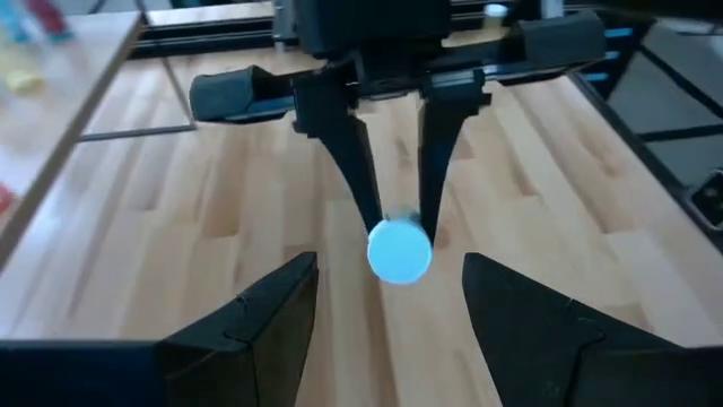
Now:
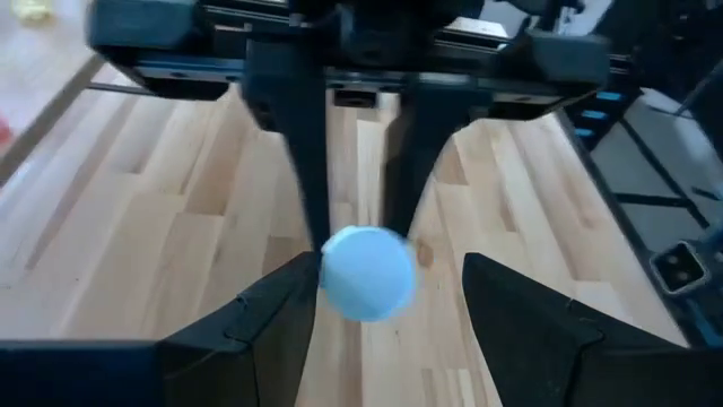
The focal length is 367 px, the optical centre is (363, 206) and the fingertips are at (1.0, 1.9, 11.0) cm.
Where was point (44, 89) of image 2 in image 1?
[39, 151]
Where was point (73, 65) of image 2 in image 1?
[63, 122]
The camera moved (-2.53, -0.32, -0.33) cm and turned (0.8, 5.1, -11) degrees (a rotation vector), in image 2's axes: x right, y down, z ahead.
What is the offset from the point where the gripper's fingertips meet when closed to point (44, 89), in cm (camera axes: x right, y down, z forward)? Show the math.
In image 1: (39, 151)
Lens distortion: small
Corrected for the turn = (39, 151) rotated by (-0.8, -5.1, 11) degrees = (-5, 82)
Parallax in x = -5 - 44 = -49 px
Pixels from centre = -5 - 363 = -368 px
Depth = (focal length · move right - pixels from centre · move ahead) / parallax = (367 · (-2.53) - (-368) · (-0.33)) / (-49) = (-928.51 - 121.44) / (-49) = -1049.95 / (-49) = 21.4 cm
Right of the camera ≈ -18.9 cm
Down from the camera ≈ -6.9 cm
Offset = (right, down, depth) - fingertips = (-18.9, -6.9, 21.4) - (1.0, 1.9, 11.0) = (-19.9, -8.8, 10.4) cm
Would the fingertips close on that exact spot? no
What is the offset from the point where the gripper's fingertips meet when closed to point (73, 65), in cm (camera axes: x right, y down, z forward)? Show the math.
In image 1: (63, 122)
Lens distortion: small
Corrected for the turn = (63, 122) rotated by (-0.8, -5.1, 11) degrees = (29, 58)
Parallax in x = 29 - 73 = -44 px
Pixels from centre = 29 - 363 = -334 px
Depth = (focal length · move right - pixels from centre · move ahead) / parallax = (367 · (-2.53) - (-334) · (-0.33)) / (-44) = (-928.51 - 110.22) / (-44) = -1038.73 / (-44) = 23.6 cm
Right of the camera ≈ -18.9 cm
Down from the camera ≈ -9.2 cm
Offset = (right, down, depth) - fingertips = (-18.9, -9.2, 23.6) - (1.0, 1.9, 11.0) = (-19.9, -11.1, 12.6) cm
Would the fingertips close on that exact spot? no
